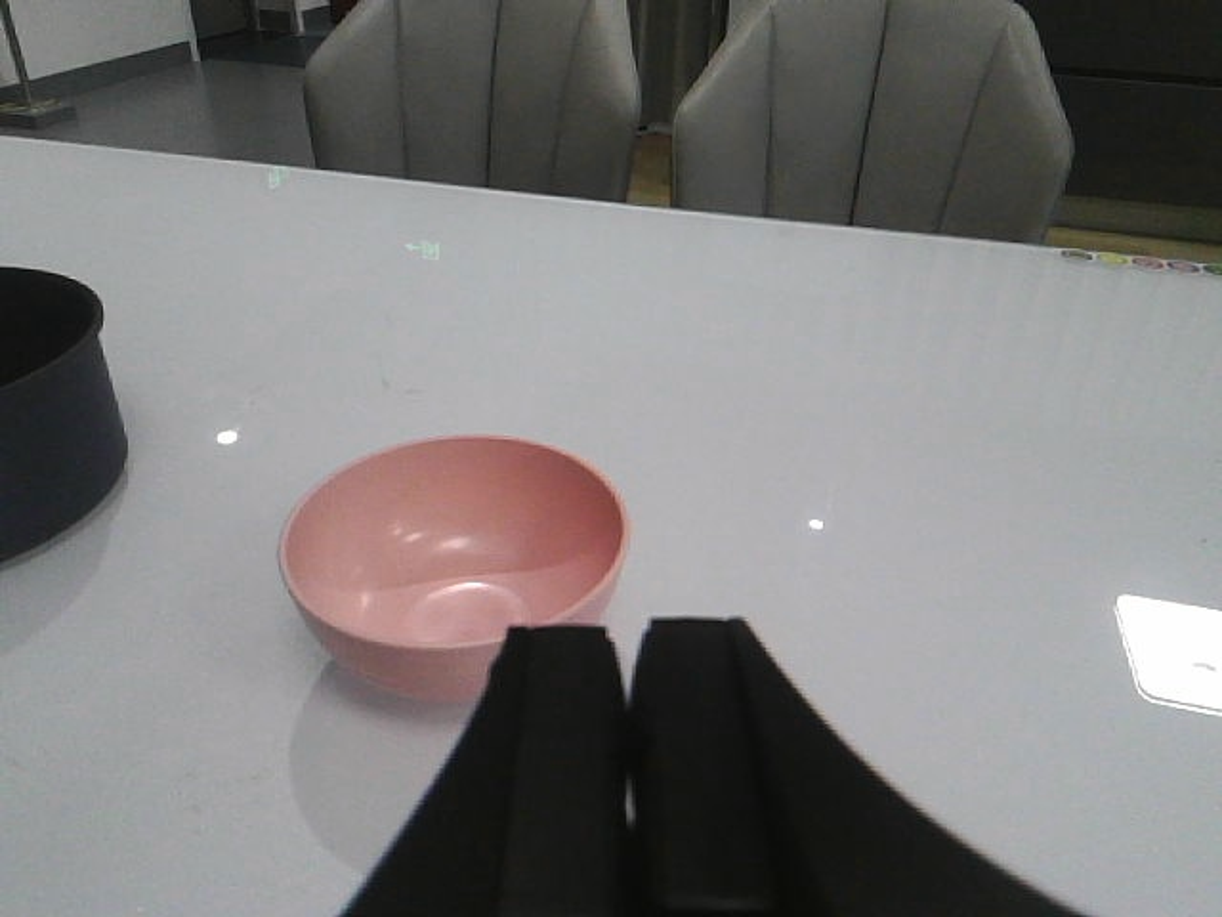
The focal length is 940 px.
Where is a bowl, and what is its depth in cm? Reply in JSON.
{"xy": [434, 545], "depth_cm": 41.5}
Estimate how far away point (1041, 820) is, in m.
0.332
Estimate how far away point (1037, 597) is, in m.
0.434
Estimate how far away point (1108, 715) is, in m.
0.374
